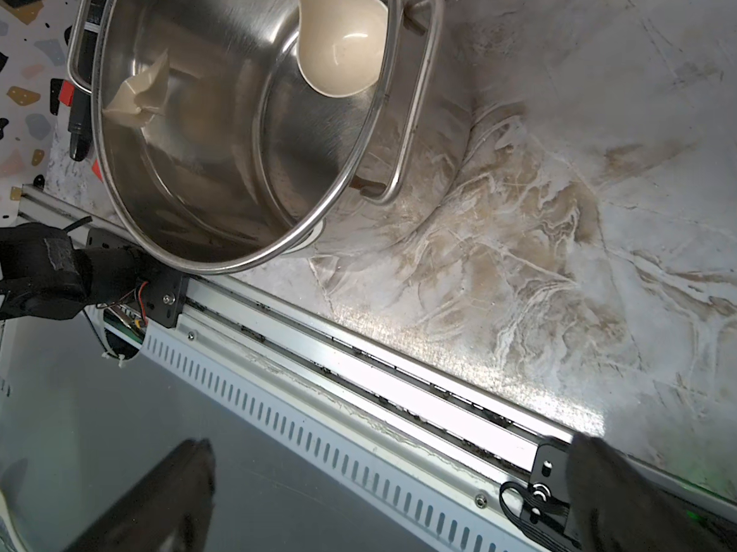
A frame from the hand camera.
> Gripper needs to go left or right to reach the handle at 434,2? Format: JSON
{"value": "right"}
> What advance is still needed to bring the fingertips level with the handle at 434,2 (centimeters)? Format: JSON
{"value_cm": 15.1}
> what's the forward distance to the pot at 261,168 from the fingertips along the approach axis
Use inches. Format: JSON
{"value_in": 14.0}
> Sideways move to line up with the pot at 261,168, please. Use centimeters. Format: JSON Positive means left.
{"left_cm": 14.2}
